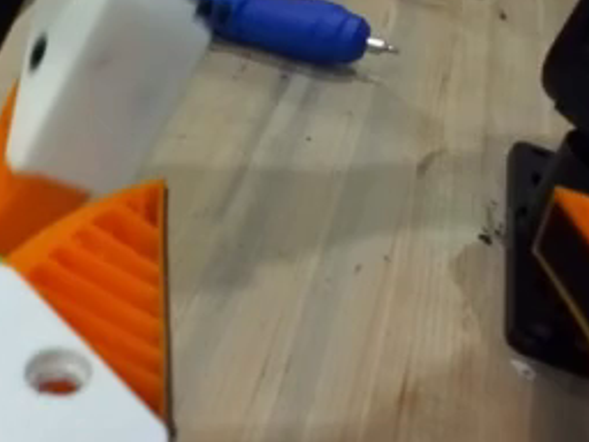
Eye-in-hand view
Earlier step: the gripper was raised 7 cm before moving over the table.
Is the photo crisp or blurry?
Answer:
The photo is rather blurry and low in detail.
which is deeper pixel 546,417 or pixel 385,189
Answer:
Pixel 385,189
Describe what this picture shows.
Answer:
A close view of a wooden surface with orange and white gripper parts at the left, a blue object with a thin metallic tip at the top, and a black object at the right edge.
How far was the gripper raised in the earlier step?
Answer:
It was raised 7 cm.
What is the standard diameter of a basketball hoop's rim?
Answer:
A standard basketball rim is about 46 cm (18 inches) across.
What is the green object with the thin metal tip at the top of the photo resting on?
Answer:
It's blue, not green; a wooden surface.
From the camera, how far is pixel 307,173 in centimeters?
Answer:
Approximately 50.3 cm
